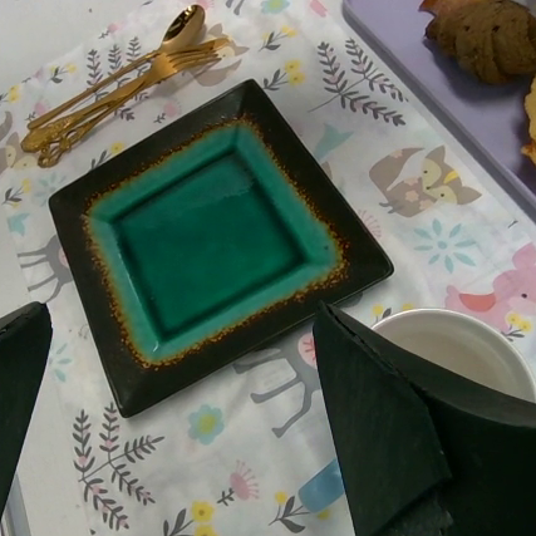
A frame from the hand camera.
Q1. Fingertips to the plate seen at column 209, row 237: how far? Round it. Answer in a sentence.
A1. From the end effector fingertips to the plate seen at column 209, row 237 it is 24 centimetres.

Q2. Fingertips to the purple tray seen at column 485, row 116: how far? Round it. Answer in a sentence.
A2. From the end effector fingertips to the purple tray seen at column 485, row 116 it is 32 centimetres.

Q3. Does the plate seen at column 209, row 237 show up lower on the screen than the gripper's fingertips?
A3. No.

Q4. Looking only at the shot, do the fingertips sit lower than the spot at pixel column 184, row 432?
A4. No.

